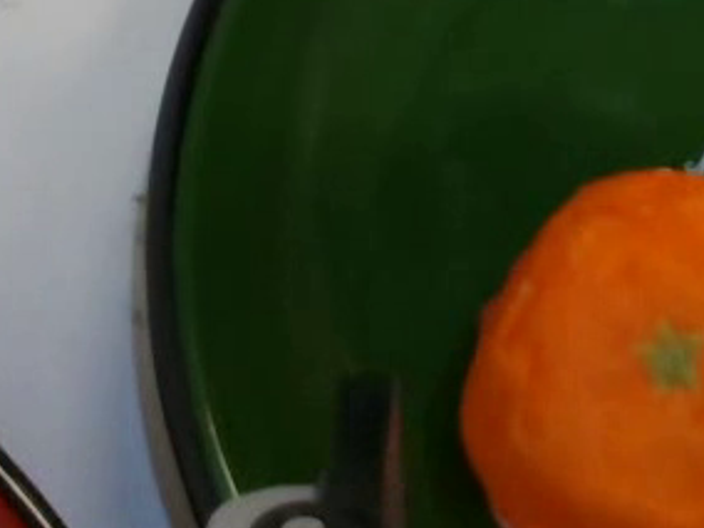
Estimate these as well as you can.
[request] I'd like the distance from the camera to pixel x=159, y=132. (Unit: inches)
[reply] 9.7 inches
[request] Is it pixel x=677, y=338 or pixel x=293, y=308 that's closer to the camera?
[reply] pixel x=677, y=338
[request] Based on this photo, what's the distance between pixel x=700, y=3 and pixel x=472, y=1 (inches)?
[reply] 1.7 inches
